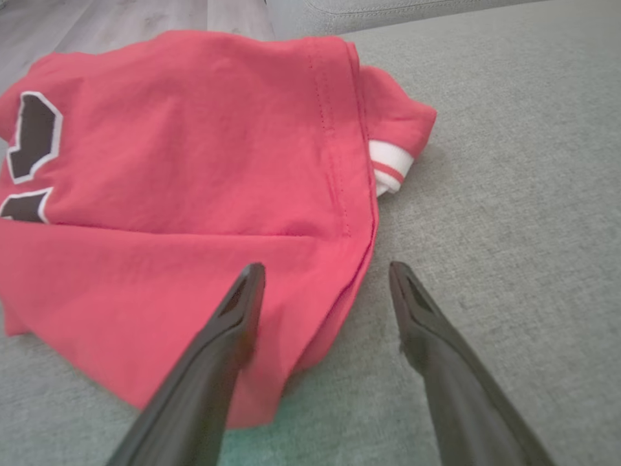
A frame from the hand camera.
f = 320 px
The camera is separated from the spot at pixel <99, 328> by 10.9 centimeters.
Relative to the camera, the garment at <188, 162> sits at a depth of 14.2 centimeters.
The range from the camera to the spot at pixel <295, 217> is 13.6 centimeters.
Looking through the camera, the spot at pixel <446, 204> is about 14.0 centimeters away.
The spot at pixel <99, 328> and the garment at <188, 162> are 7.4 centimeters apart.
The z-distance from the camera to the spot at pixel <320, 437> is 9.6 centimeters.
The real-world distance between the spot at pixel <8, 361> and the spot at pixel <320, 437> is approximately 13.1 centimeters.
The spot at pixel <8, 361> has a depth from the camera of 12.7 centimeters.
